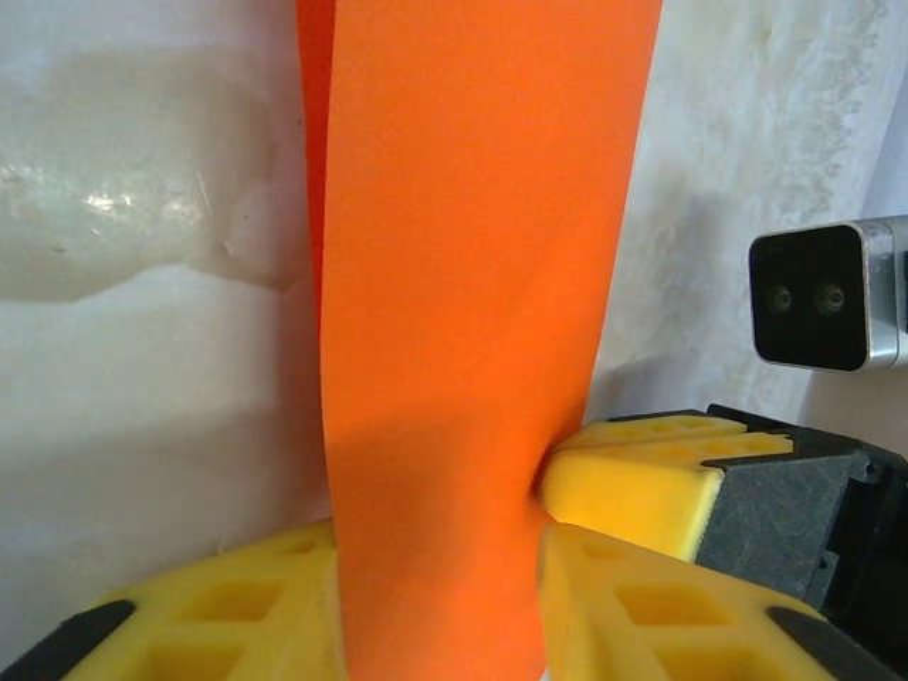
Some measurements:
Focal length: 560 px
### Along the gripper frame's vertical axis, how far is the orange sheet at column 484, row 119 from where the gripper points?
Up 6.5 cm.

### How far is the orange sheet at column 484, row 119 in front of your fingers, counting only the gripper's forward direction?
2.6 cm.

